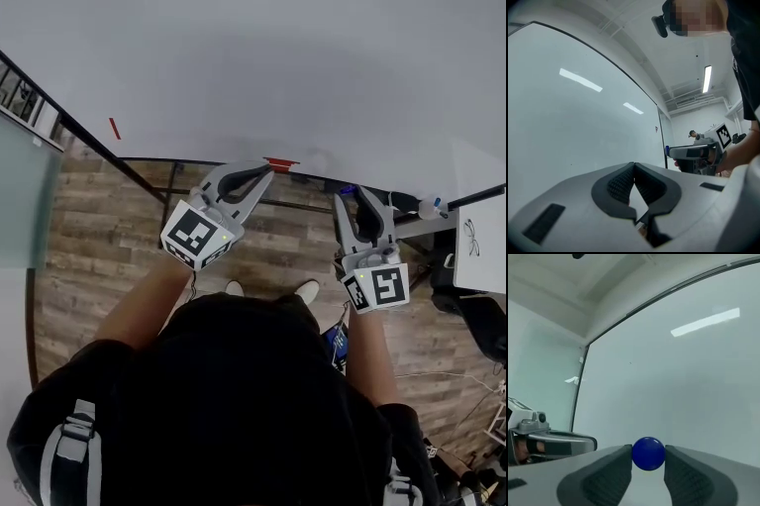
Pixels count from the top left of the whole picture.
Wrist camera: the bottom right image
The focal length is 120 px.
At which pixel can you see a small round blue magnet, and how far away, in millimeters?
[647, 453], 105 millimeters

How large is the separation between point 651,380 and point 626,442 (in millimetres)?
190

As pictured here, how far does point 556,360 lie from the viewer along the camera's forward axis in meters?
1.609

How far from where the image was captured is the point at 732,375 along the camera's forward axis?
0.202 meters

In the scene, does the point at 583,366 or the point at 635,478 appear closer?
the point at 635,478

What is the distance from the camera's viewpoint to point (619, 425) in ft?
1.246

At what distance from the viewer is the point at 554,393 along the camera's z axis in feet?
4.948

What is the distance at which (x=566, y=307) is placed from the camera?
6.797 ft

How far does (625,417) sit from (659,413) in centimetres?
12.0

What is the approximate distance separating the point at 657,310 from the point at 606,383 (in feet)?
1.133

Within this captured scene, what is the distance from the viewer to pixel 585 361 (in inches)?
29.34

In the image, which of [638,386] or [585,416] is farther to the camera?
[585,416]

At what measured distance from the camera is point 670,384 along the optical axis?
298 mm

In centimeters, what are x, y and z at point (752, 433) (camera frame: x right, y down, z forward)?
(20.1, 9.3, 15.0)

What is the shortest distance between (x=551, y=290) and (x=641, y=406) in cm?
272.7

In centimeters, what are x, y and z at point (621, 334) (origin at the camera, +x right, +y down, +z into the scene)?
(-5.7, -20.2, 54.1)

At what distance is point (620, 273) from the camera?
73.22 inches

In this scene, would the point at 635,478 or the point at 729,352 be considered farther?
the point at 635,478
